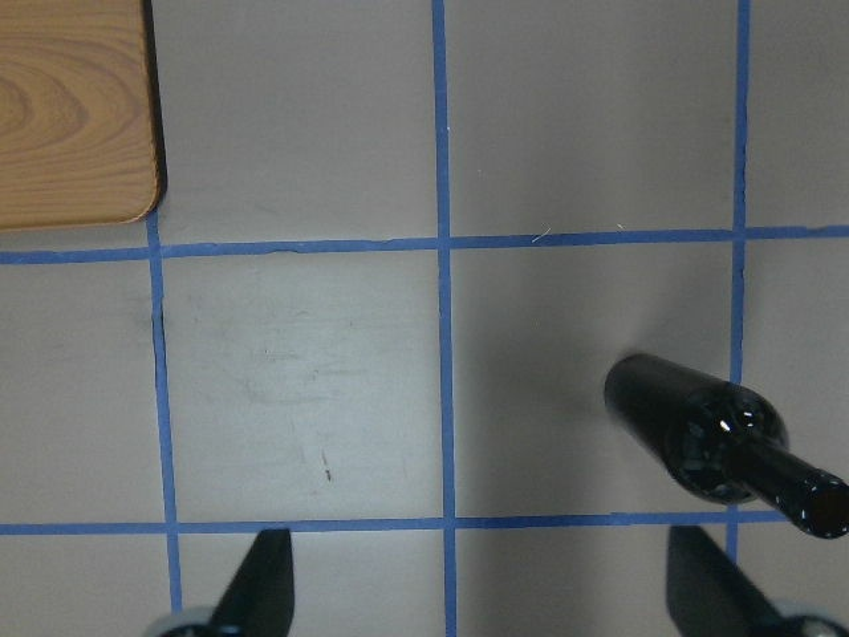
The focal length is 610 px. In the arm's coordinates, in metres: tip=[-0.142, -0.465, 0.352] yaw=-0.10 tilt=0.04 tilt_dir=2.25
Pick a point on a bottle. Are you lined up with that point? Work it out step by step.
Bottle: pixel (718, 437)
Going straight down, the gripper lands at: (454, 355)
Offset right in the picture ≈ 0.145 m
Offset up in the picture ≈ -0.023 m
Picture right, in the arm's axes = (cos(yaw), sin(yaw)) = (cos(-0.10), sin(-0.10)) = (0.995, -0.100)
Picture up, in the arm's axes = (-sin(yaw), cos(yaw)) = (0.100, 0.995)
Move = offset right × picture right + offset up × picture up = 0.145 × (0.995, -0.100) + (-0.023) × (0.100, 0.995) = (0.142, -0.037) m
Target = tip + move = (-0.142, -0.465) + (0.142, -0.037) = (0.000, -0.502) m
Length of the move = √(0.142² + (-0.037)²) = 0.147 m
Lined up (within 0.02 m)? 0.147 ≥ 0.02, so no
